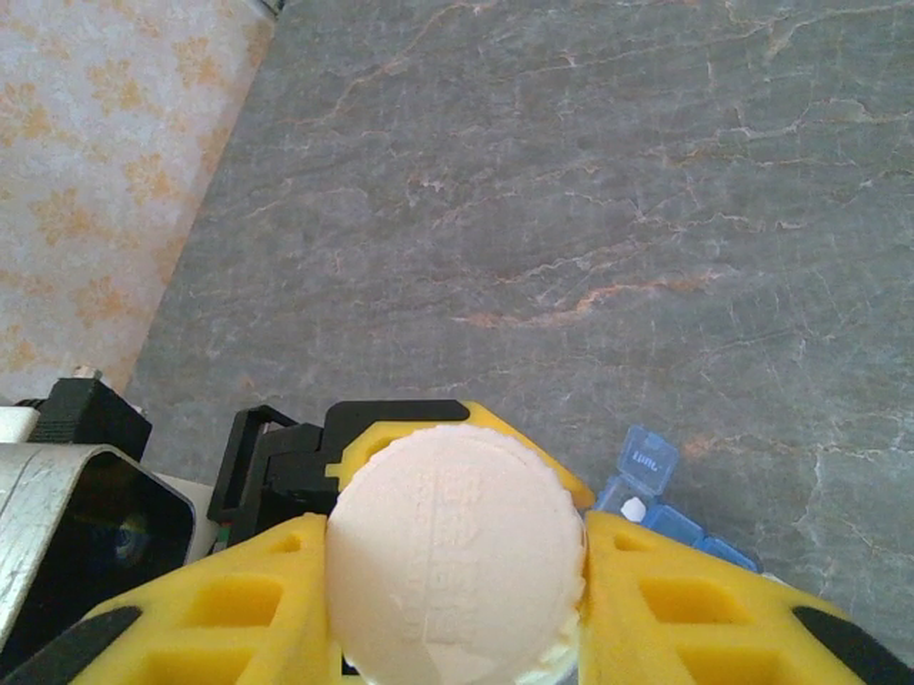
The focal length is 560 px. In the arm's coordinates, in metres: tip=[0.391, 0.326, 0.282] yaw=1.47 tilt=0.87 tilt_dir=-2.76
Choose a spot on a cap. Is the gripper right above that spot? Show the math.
Cap: pixel (457, 550)
Spot straight below the gripper: (464, 547)
Error right in the picture: about 0.005 m
Error up in the picture: about 0.001 m
Picture right, in the arm's axes = (cos(yaw), sin(yaw)) = (cos(1.47), sin(1.47)) = (0.101, 0.995)
Picture up, in the arm's axes = (-sin(yaw), cos(yaw)) = (-0.995, 0.101)
Move = error right * picture right + error up * picture up = 0.005 * (0.101, 0.995) + 0.001 * (-0.995, 0.101) = (0.000, 0.005) m
Goal = tip + move = (0.391, 0.326) + (0.000, 0.005) = (0.391, 0.331) m
Length of the move = sqrt(0.000^2 + 0.005^2) = 0.005 m
Lined up (within 0.02 m)? 0.005 < 0.02, so yes
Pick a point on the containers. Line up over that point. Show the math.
Containers: pixel (650, 478)
Spot straight below the gripper: (464, 547)
Error right in the picture: about -0.013 m (measured in the arm's xy plane; from this camera angle, the point appears right of the landing spot)
Error up in the picture: about 0.021 m
Picture right, in the arm's axes = (cos(yaw), sin(yaw)) = (cos(1.47), sin(1.47)) = (0.101, 0.995)
Picture up, in the arm's axes = (-sin(yaw), cos(yaw)) = (-0.995, 0.101)
Move = error right * picture right + error up * picture up = -0.013 * (0.101, 0.995) + 0.021 * (-0.995, 0.101) = (-0.022, -0.011) m
Goal = tip + move = (0.391, 0.326) + (-0.022, -0.011) = (0.369, 0.315) m
Length of the move = sqrt((-0.022)^2 + (-0.011)^2) = 0.025 m
Lined up before moving (within 0.02 m)? 0.025 >= 0.02, so no
